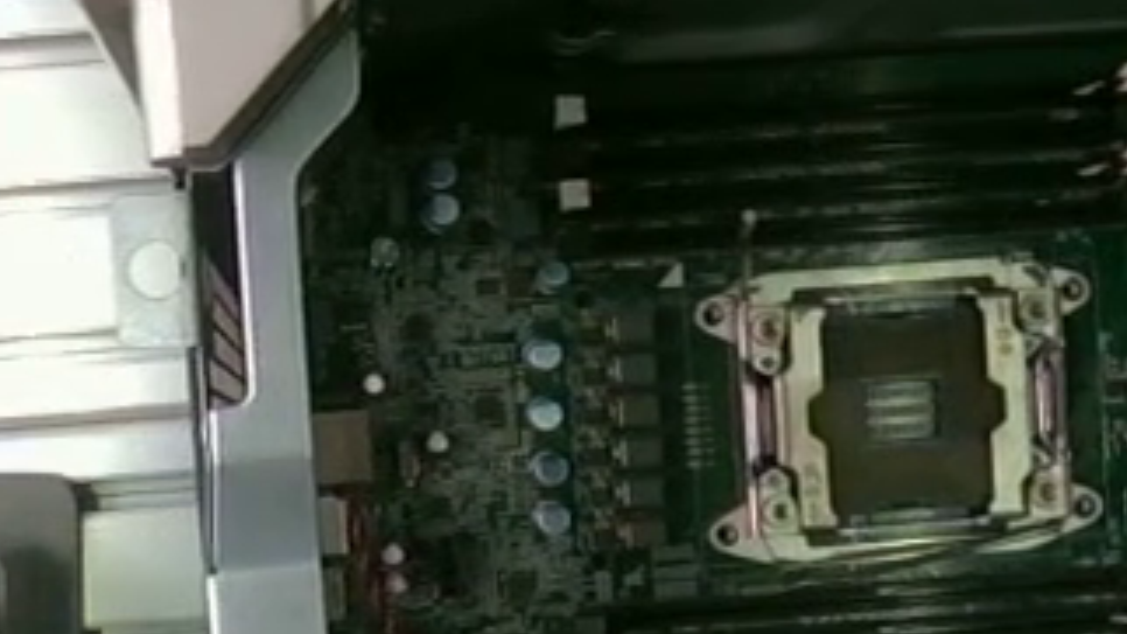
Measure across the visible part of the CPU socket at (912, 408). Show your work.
Real span ≈ 8.3 cm
Edges: (739, 420), (1061, 399)
Apparent span = √((1061 − 739)² + (420 − 399)²) = 323 px
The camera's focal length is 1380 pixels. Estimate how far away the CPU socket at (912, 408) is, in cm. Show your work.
Depth = focal length × real span ÷ apparent span = 1380 × 8.3 ÷ 323 = 35.5 cm
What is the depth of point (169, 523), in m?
0.369
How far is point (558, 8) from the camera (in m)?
0.298
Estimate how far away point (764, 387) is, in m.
0.348
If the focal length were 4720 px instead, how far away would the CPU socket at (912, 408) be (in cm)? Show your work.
Depth = focal length × real span ÷ apparent span = 4720 × 8.3 ÷ 323 = 121.3 cm
